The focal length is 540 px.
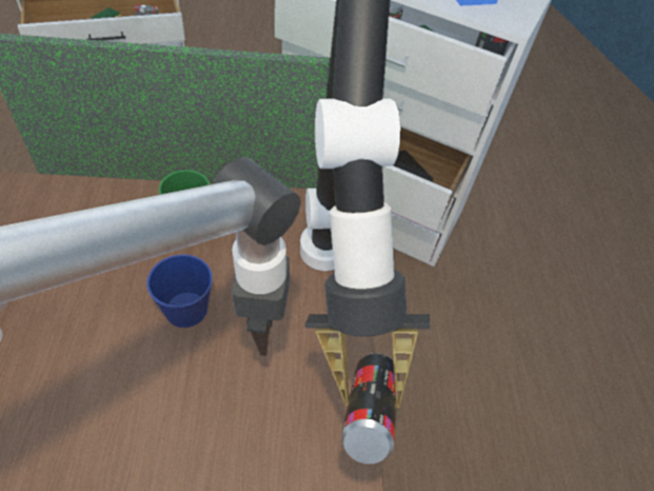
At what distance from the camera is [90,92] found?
1004 millimetres

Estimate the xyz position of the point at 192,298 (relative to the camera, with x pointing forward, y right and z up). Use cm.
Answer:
(83.4, -20.7, -8.2)

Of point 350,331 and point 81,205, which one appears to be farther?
point 81,205

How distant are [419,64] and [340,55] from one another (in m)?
0.795

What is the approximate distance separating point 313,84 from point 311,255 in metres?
0.336

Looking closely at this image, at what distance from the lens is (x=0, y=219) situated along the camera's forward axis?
90.0 cm

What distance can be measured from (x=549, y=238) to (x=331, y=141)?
1.641m

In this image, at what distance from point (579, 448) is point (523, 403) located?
175mm

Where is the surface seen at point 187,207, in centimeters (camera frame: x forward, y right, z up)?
(41.2, -10.6, 2.9)

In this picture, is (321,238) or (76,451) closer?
(76,451)

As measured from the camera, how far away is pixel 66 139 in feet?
3.587

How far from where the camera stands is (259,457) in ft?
2.301

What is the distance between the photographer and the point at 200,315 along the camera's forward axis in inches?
31.28

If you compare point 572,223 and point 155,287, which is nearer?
point 155,287

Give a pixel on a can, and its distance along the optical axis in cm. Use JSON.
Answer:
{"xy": [371, 411], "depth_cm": 54.2}

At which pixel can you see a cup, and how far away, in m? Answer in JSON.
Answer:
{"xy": [181, 289], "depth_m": 0.832}

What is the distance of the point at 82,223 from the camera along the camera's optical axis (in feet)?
1.135

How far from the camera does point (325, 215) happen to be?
0.800m

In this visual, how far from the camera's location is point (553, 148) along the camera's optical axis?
2224mm
